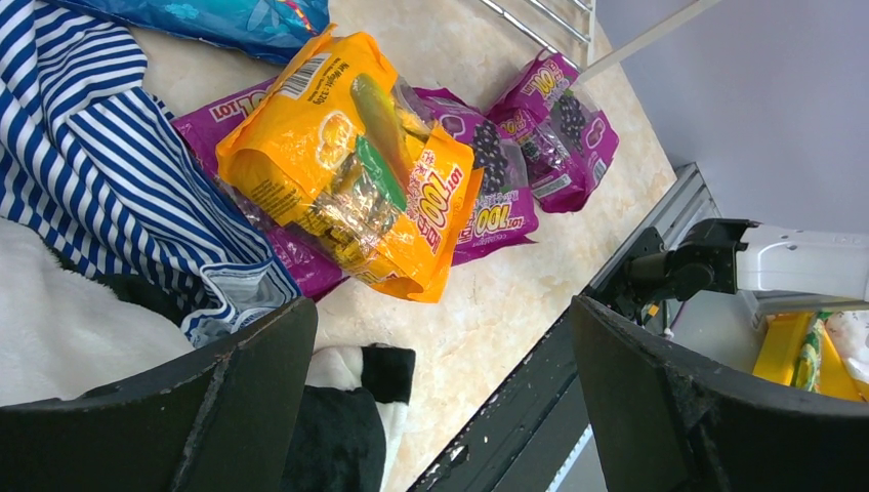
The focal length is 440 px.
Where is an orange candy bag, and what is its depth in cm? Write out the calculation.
Position in the image: (357, 174)
Endpoints: (271, 88), (457, 235)
Apparent size = sqrt((457 - 271)^2 + (235 - 88)^2) = 237 px
Physical size: about 16.3 cm
Depth = focal length * physical size / apparent size = 440 * 16.3 / 237 = 30.3 cm
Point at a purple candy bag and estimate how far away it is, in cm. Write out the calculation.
Position in the image: (547, 115)
Endpoints: (521, 75), (591, 192)
Apparent size = sqrt((591 - 521)^2 + (192 - 75)^2) = 136 px
Physical size: about 15.2 cm
Depth = focal length * physical size / apparent size = 440 * 15.2 / 136 = 49.2 cm
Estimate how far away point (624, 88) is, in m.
0.708
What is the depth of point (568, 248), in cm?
56.1
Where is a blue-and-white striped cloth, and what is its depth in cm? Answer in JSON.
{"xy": [107, 189], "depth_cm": 27.5}
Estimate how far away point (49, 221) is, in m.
0.264
